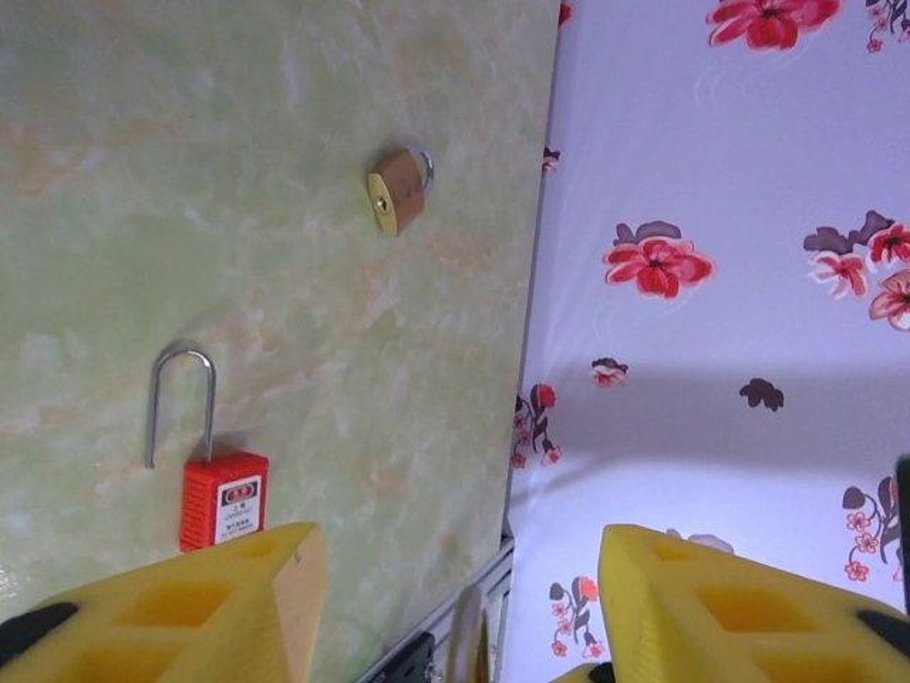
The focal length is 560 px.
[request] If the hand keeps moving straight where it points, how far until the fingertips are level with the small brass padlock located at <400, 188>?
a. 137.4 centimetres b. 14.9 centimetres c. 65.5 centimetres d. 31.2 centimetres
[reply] d
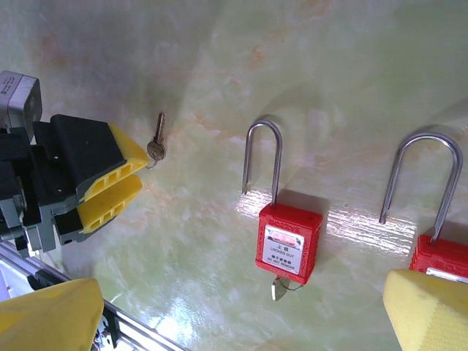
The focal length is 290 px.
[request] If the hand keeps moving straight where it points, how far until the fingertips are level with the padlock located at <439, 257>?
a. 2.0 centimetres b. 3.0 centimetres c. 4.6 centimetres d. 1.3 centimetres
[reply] c
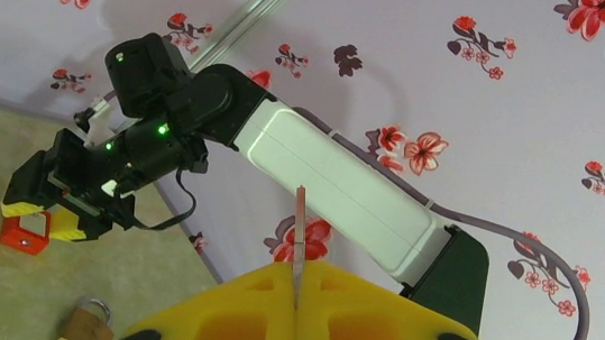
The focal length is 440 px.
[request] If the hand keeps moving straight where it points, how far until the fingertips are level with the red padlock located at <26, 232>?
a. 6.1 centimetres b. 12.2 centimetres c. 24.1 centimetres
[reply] c
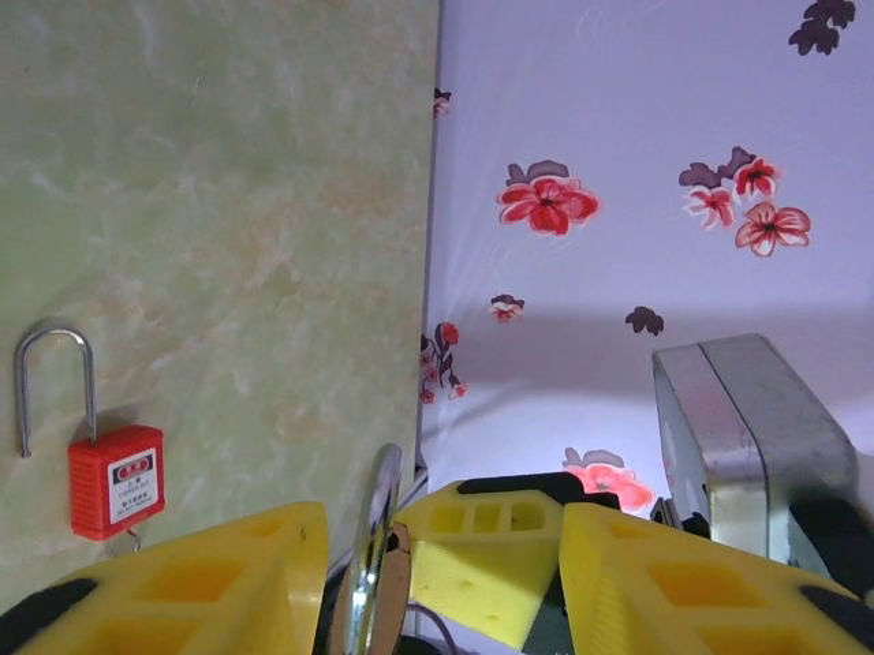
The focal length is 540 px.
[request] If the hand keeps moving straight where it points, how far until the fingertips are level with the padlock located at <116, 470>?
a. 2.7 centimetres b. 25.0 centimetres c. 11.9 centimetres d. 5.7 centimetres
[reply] c
